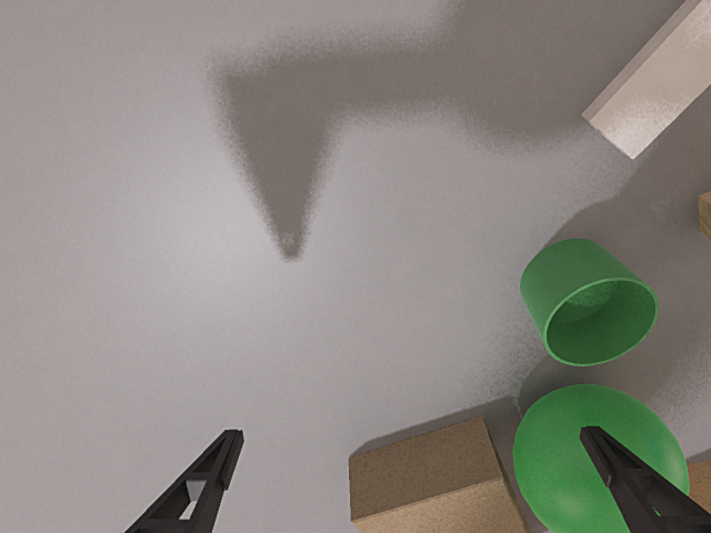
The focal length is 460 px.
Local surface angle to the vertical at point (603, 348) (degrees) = 3
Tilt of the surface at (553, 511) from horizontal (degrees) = 51
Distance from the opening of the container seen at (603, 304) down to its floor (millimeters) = 21
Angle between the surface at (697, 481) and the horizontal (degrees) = 88
